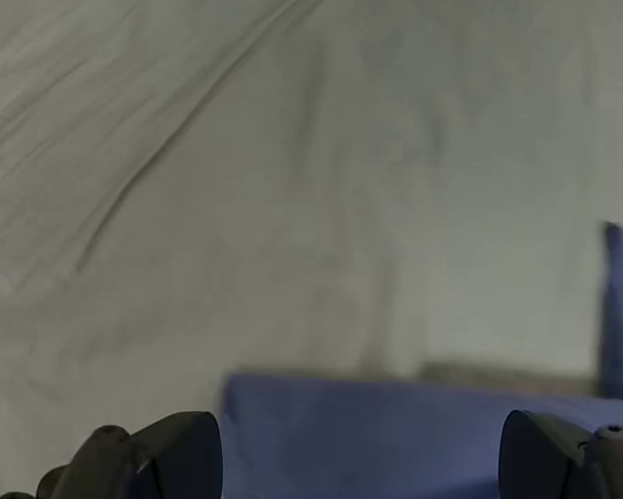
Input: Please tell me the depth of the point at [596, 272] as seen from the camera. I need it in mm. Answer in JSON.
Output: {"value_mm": 213}
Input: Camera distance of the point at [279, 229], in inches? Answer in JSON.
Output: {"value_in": 7.8}
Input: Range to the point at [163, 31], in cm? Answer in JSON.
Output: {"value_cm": 25.7}
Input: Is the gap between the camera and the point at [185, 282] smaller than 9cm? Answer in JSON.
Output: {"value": false}
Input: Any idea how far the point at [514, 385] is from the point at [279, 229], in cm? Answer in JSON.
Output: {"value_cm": 14.7}
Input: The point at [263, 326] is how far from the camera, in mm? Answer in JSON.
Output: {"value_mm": 177}
